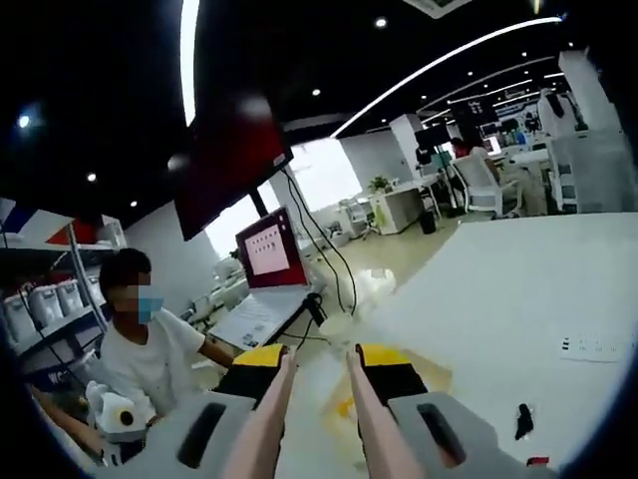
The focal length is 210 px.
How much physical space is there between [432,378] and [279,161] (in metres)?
0.472

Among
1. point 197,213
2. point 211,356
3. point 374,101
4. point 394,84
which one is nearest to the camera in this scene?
point 197,213

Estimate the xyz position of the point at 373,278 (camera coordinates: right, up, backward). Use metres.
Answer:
(0.630, -0.398, -2.527)

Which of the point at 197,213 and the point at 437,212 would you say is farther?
the point at 437,212

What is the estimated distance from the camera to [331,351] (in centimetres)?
45.8

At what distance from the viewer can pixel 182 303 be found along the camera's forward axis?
3.316 m

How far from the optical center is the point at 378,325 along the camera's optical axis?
18.81 inches

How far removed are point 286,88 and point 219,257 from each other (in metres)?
3.312

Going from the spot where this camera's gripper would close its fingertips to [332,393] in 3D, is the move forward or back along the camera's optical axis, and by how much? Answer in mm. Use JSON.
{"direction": "forward", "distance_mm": 170}

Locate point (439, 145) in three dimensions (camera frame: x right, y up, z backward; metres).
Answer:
(1.998, 1.734, -2.895)

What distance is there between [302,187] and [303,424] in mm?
4892

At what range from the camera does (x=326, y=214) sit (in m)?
5.006

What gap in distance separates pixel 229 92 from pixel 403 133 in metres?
6.119

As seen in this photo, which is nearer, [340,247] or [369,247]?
[369,247]

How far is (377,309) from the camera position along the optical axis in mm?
545

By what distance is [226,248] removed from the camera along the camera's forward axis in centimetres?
390.2

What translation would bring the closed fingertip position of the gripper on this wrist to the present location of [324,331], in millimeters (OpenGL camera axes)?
(-7, -122, -286)

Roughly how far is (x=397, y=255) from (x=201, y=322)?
10.322 feet

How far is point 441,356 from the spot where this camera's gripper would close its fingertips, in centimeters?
30.1

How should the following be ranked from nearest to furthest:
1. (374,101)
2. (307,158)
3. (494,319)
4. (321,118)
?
(494,319) → (374,101) → (321,118) → (307,158)

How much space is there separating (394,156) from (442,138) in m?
3.133

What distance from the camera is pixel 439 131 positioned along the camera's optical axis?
2736mm

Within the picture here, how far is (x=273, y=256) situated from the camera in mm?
647

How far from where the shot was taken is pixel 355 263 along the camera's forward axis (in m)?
3.271

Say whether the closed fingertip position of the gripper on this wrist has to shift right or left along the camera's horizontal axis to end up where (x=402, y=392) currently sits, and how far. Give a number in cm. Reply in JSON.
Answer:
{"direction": "right", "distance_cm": 1.8}

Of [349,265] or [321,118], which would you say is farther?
[321,118]

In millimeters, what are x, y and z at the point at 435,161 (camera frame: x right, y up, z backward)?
(2008, 1521, -3139)
